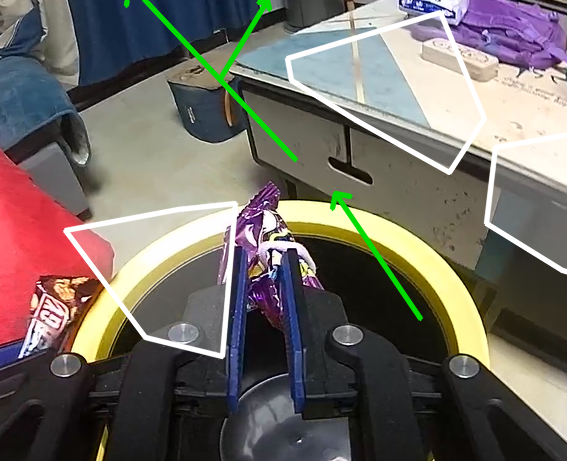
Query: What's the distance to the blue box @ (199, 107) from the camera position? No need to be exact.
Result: 49 inches
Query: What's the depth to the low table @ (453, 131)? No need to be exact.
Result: 19 inches
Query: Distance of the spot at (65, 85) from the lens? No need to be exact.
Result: 64 inches
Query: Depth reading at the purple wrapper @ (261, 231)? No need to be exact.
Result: 6 inches
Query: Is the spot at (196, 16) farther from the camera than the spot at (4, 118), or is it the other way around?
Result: the spot at (196, 16)
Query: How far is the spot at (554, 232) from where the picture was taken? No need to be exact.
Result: 17 inches
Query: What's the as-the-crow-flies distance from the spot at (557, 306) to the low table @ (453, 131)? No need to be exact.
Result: 13 inches
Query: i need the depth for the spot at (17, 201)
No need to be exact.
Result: 11 inches
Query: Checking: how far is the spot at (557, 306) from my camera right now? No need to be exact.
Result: 20 inches
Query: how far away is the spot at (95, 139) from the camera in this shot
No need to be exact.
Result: 59 inches
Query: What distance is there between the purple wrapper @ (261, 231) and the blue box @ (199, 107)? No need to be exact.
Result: 47 inches
